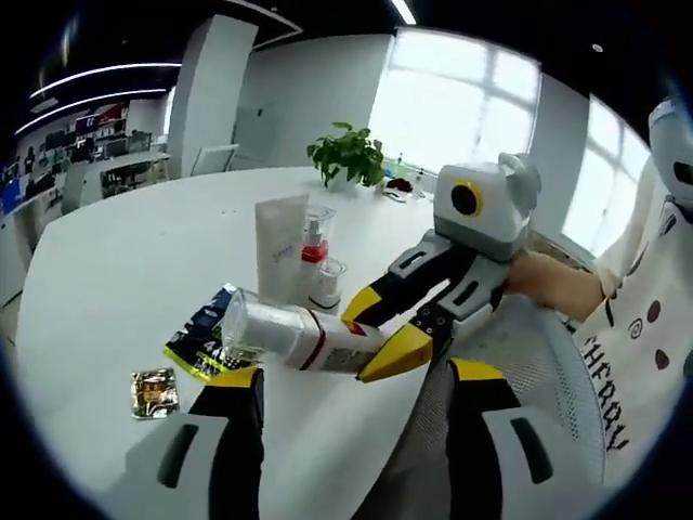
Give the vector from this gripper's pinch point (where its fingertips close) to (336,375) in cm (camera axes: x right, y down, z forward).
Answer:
(-1.6, 8.8, 12.3)

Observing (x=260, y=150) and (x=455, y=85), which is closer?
(x=455, y=85)

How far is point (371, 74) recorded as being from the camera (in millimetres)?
2020

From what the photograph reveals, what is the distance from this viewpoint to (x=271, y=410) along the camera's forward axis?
0.19 metres

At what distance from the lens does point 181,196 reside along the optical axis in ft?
2.06

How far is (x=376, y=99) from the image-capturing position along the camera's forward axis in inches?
83.94

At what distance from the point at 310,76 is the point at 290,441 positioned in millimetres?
3323

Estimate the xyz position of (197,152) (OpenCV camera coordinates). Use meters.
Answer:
(-1.854, -1.285, 2.077)

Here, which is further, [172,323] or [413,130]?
[413,130]

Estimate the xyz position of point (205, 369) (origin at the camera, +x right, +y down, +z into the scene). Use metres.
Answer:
(-0.166, 0.125, 0.198)

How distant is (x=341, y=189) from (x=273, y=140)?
2389 millimetres

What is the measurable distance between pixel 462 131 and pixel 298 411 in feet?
8.53

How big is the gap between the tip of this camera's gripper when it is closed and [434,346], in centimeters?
5.3

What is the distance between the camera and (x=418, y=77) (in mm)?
1871

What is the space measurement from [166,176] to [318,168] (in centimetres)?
213.6

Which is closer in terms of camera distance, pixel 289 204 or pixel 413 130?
pixel 289 204

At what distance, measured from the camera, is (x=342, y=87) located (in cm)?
218.7

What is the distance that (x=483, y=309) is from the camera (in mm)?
130

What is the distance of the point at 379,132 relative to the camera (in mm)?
2287

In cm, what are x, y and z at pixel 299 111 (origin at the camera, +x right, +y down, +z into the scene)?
(-67.6, -191.5, 246.8)

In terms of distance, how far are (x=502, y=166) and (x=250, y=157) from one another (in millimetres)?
3580

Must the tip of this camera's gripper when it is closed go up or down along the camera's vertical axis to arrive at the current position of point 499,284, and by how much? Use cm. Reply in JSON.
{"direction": "up", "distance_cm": 3.3}

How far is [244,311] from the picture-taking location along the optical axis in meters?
0.09

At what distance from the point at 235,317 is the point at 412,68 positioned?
288.6cm

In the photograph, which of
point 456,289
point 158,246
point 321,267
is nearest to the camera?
point 456,289

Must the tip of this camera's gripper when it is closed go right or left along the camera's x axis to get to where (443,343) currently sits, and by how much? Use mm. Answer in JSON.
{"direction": "right", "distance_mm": 60}

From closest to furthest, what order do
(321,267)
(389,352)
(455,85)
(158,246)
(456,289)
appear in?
1. (389,352)
2. (456,289)
3. (321,267)
4. (158,246)
5. (455,85)
